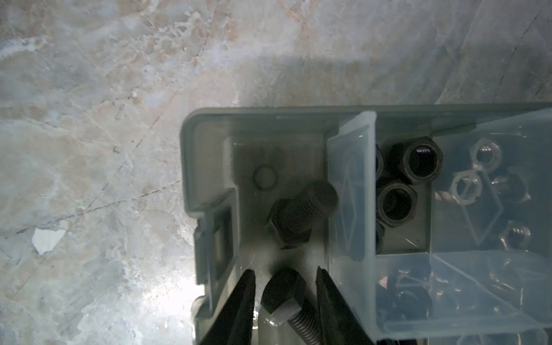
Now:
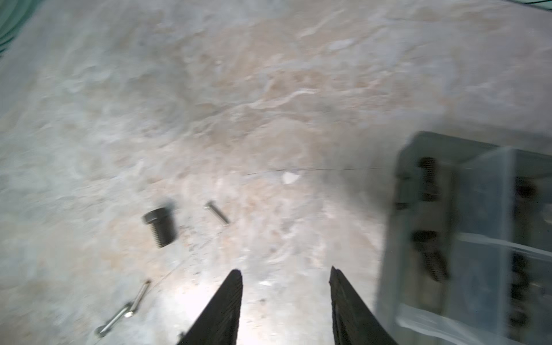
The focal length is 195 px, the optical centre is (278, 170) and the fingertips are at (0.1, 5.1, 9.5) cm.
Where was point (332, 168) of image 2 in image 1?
[120, 200]
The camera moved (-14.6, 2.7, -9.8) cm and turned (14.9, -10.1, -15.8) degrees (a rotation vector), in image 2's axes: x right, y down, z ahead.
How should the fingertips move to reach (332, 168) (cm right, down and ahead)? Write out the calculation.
In image 1: (120, 200)
Lens distortion: small
Corrected for the turn = (120, 200) rotated by (-14.9, 10.1, 15.8) degrees = (156, 210)
Shift in x = 156 − 332 = -176 px
Pixels from centre = 156 − 278 = -122 px
Depth = (focal length × move right − pixels from centre × move ahead) / shift = (195 × (-14.6) − (-122) × (-9.8)) / (-176) = (-2847 − 1195.6) / (-176) = -4042.6 / (-176) = 23.0 cm
Right of the camera = (x − centre x) × depth / focal length = (332 − 278) × 23.0 / 195 = 6.4 cm
Down from the camera = (y − centre y) × depth / focal length = (168 − 170) × 23.0 / 195 = -0.2 cm
Offset = (right, down, depth) − fingertips = (6.4, -0.2, 23.0) − (0.1, 5.1, 9.5) = (6.3, -5.3, 13.5) cm
Between the fingers? no
